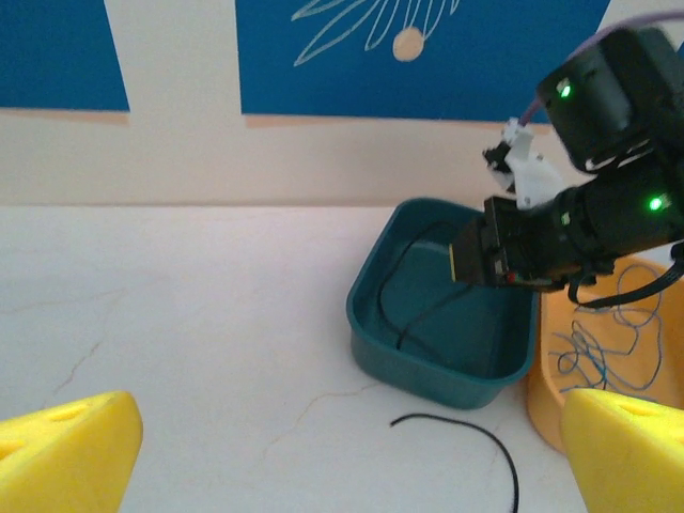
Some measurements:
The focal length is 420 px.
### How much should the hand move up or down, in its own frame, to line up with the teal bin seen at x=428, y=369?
You'd move 151 millimeters down.

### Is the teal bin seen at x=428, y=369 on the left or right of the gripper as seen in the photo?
Going by the photo, right.

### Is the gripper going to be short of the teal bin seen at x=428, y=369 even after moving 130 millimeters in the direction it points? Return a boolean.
True

